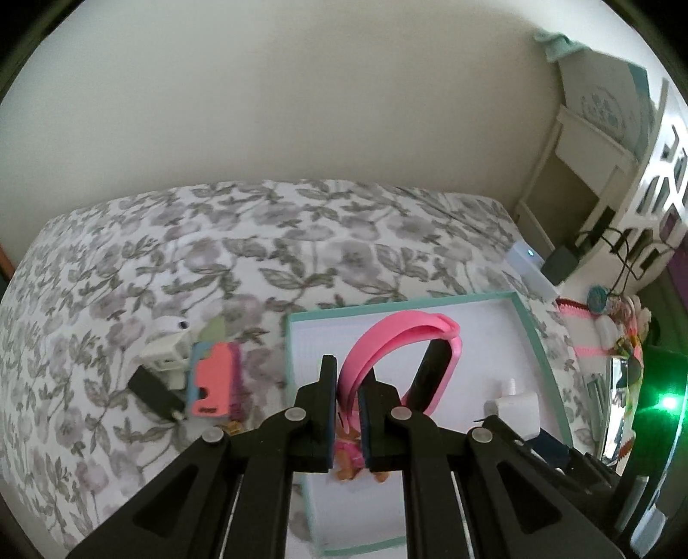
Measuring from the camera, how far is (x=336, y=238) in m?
0.356

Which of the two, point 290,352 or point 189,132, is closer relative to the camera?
point 290,352

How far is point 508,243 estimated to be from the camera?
397 millimetres

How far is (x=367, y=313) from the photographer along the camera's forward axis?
271mm

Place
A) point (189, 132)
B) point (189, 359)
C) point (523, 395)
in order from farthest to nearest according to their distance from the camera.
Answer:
point (189, 132) > point (189, 359) > point (523, 395)

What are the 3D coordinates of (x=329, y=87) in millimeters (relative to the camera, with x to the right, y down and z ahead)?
(-22, -347, 338)

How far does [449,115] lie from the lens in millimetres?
374

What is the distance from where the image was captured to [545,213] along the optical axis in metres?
0.491

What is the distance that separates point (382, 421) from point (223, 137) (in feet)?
1.666

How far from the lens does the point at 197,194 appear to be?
41.0 cm

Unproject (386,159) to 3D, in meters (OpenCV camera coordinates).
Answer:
(0.083, -0.256, 0.447)

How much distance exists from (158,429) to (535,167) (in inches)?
31.40

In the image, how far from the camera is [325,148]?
0.425m

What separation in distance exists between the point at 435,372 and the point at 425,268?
9.63 inches

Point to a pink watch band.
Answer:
(404, 340)

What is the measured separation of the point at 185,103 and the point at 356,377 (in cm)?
52.6

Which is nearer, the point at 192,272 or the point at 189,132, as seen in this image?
the point at 192,272

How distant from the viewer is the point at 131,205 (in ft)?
1.297
